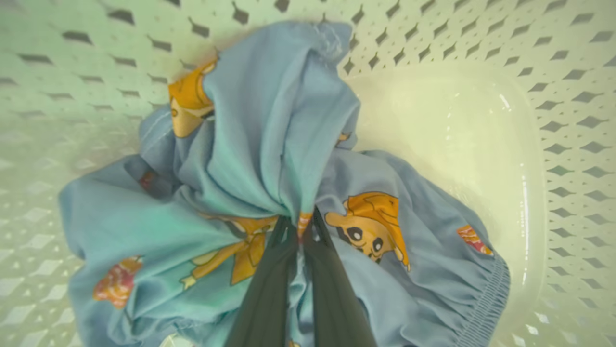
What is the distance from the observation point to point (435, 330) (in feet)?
0.376

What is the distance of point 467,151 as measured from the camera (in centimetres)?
13.9

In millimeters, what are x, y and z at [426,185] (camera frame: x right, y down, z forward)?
(65, 10, 128)

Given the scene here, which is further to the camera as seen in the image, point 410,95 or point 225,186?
point 410,95

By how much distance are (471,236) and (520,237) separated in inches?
1.99

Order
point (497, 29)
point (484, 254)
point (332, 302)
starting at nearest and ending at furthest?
point (332, 302)
point (497, 29)
point (484, 254)

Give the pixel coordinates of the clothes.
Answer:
(270, 125)

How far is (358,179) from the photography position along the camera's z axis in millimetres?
111

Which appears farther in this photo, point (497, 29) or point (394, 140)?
point (394, 140)

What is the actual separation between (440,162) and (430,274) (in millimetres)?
64

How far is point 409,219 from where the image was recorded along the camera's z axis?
123 mm

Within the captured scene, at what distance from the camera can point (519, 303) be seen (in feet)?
0.478

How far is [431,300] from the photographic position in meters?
0.118

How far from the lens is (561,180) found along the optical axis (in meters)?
0.119

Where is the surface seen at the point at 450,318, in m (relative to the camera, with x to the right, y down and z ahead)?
(0.071, 0.075, 0.114)

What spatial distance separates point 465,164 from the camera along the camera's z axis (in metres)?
0.140

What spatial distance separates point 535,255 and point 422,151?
97 millimetres

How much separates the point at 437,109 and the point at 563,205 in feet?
0.279
